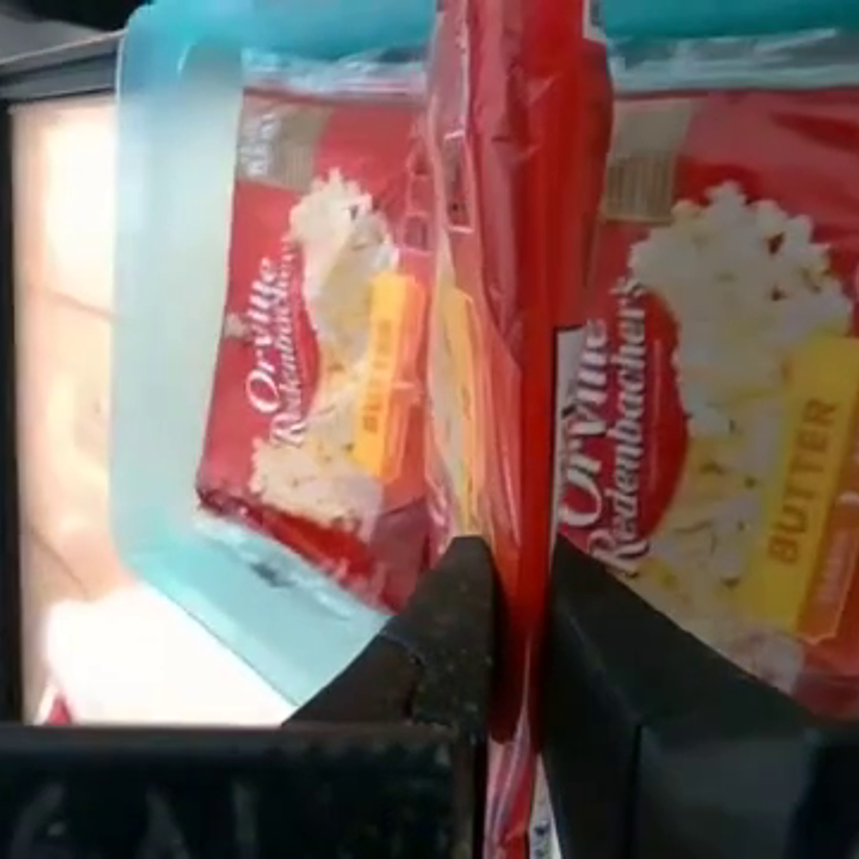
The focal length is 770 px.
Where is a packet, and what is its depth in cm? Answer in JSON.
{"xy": [316, 406], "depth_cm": 25.0}
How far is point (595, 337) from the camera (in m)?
0.187
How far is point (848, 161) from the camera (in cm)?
14.4
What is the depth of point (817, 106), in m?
0.147
